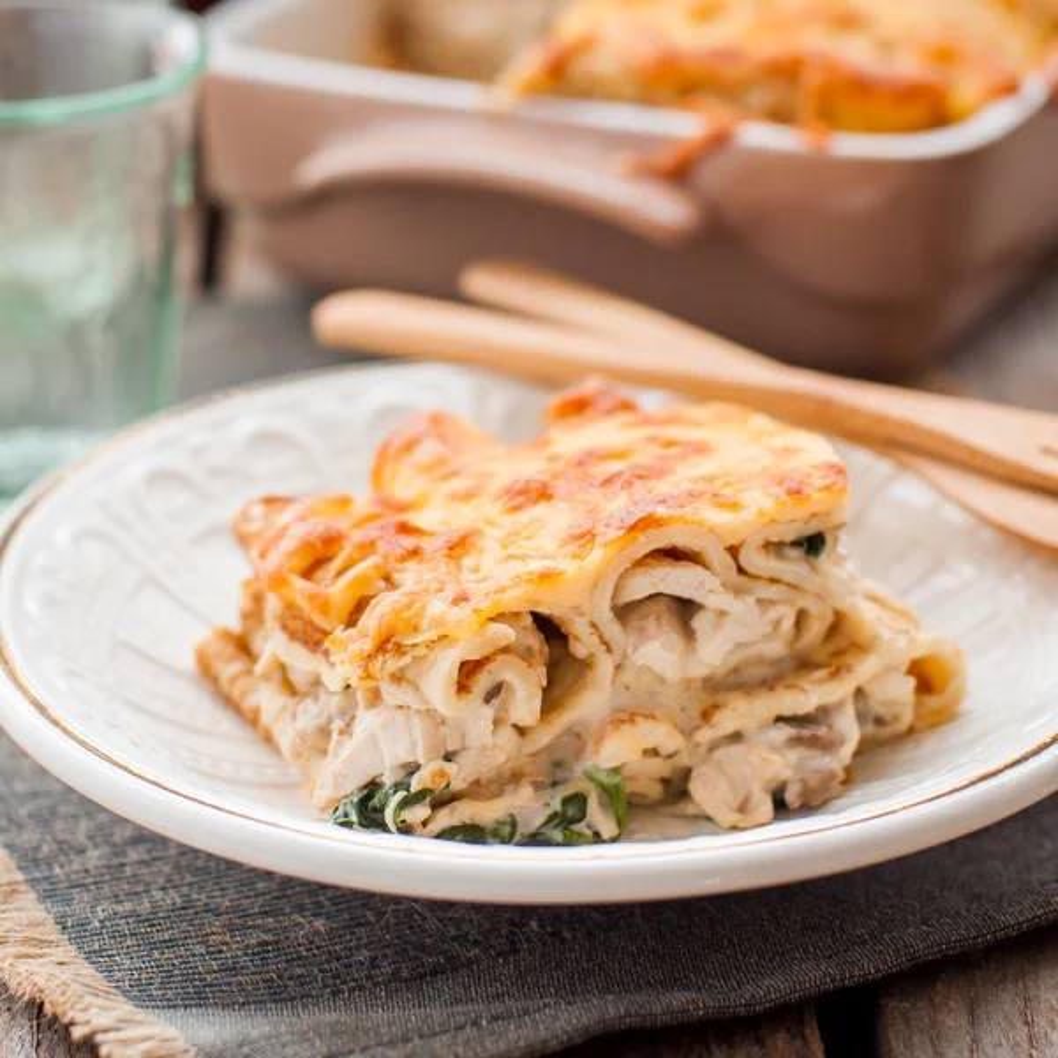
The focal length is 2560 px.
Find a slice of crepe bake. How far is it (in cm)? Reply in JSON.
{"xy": [573, 626], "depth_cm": 42.1}
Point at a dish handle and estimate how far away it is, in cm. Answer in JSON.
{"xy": [506, 171], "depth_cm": 65.0}
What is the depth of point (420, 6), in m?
0.813
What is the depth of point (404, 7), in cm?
81.4
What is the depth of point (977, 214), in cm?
63.1
